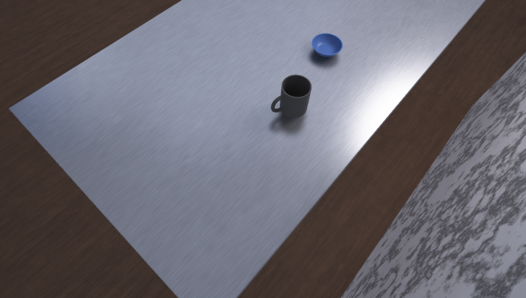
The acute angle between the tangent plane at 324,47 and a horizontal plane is 1 degree.
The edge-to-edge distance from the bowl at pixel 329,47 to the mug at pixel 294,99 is 6.1 inches.
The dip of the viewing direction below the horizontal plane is 61 degrees.
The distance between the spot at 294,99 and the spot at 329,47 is 11.7 inches.
